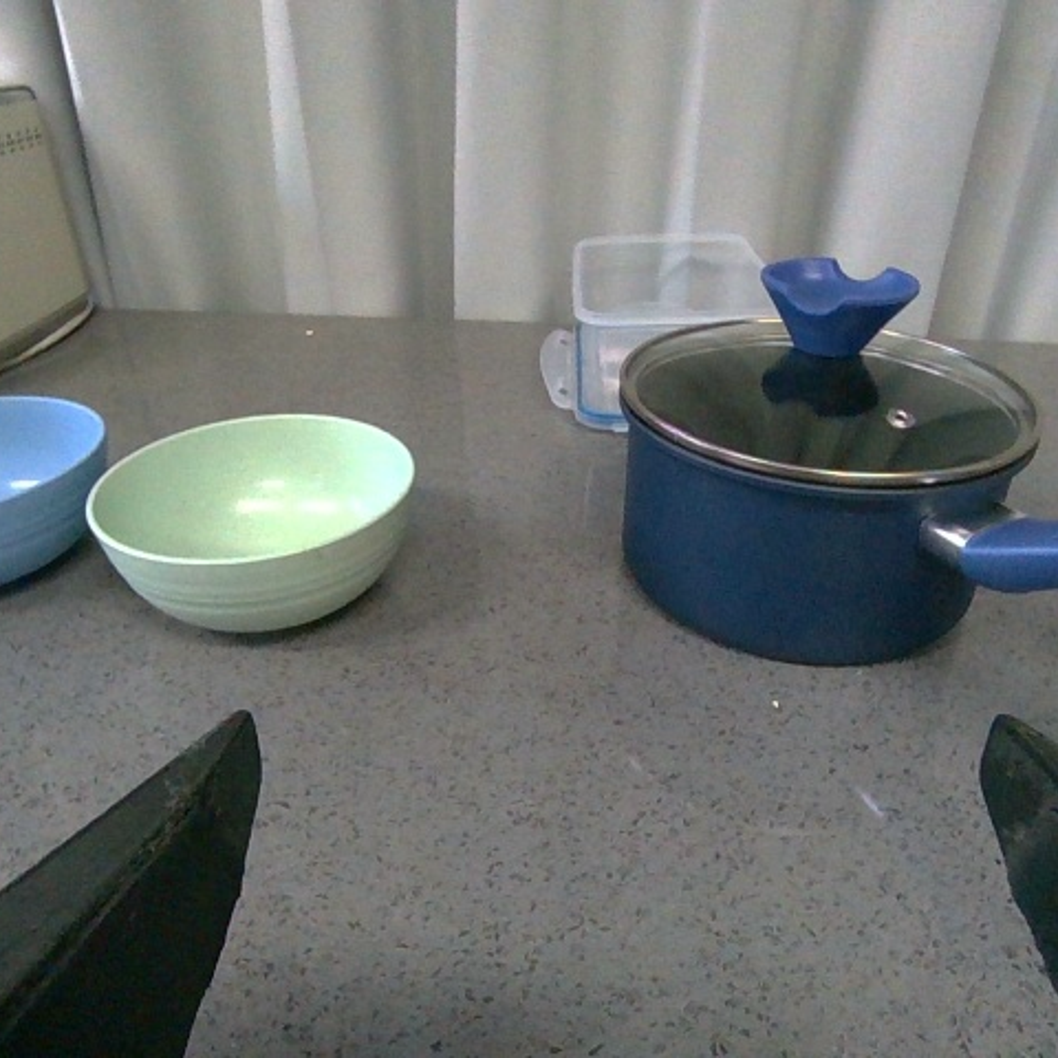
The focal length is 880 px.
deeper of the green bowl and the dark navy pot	green bowl
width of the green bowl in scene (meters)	0.12
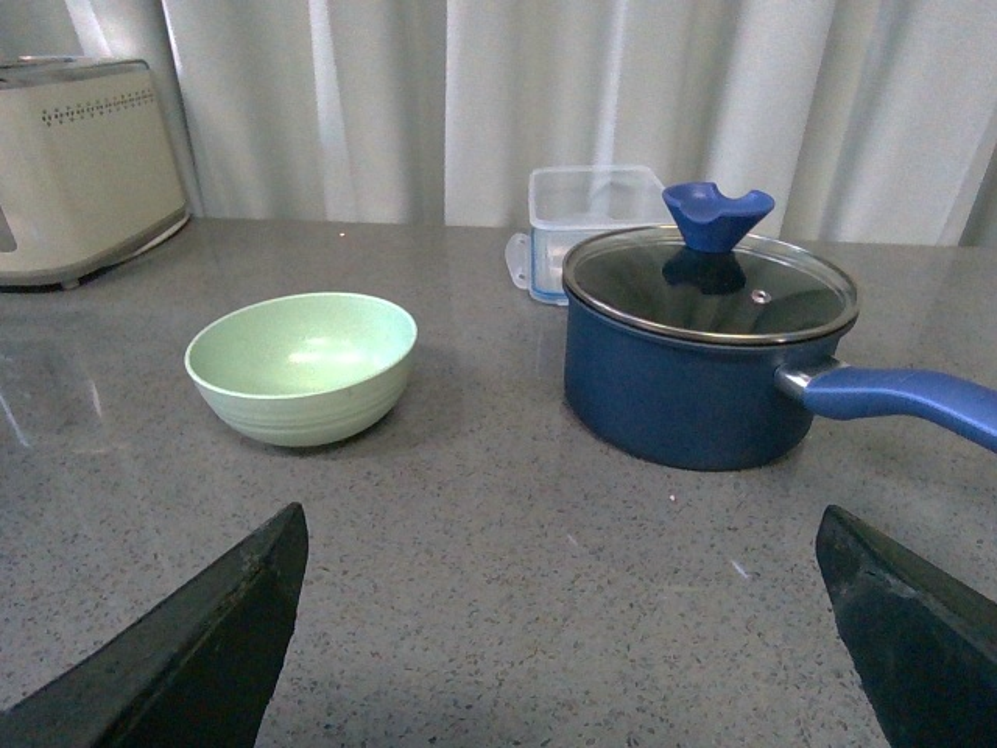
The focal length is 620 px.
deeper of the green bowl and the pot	green bowl
